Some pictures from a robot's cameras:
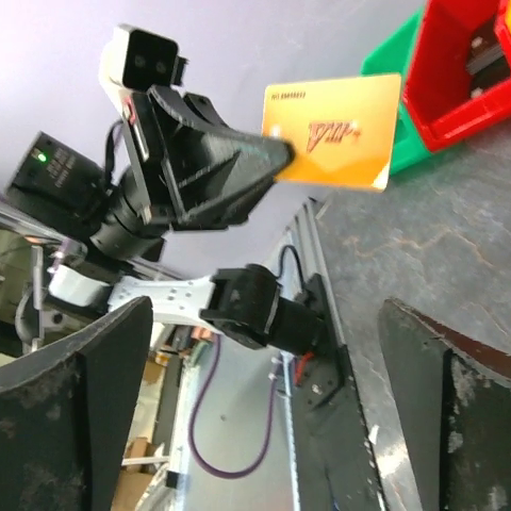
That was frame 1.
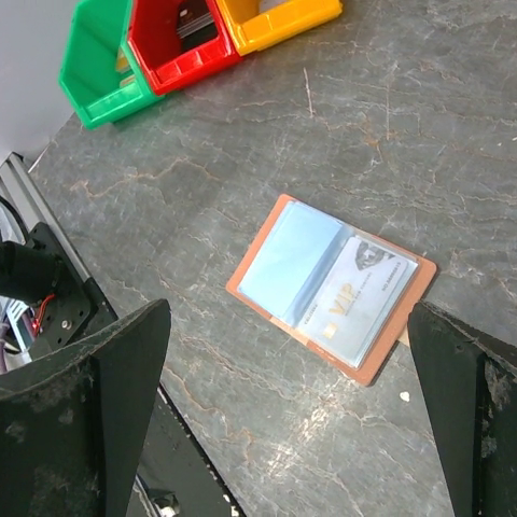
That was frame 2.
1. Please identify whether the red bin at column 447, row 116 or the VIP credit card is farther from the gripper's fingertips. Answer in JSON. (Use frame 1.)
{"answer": "red bin"}
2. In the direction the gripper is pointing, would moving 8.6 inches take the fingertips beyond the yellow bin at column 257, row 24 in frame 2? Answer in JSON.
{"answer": false}
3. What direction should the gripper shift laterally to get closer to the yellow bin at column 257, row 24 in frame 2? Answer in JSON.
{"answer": "left"}
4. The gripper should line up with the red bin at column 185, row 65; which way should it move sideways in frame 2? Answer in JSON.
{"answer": "left"}
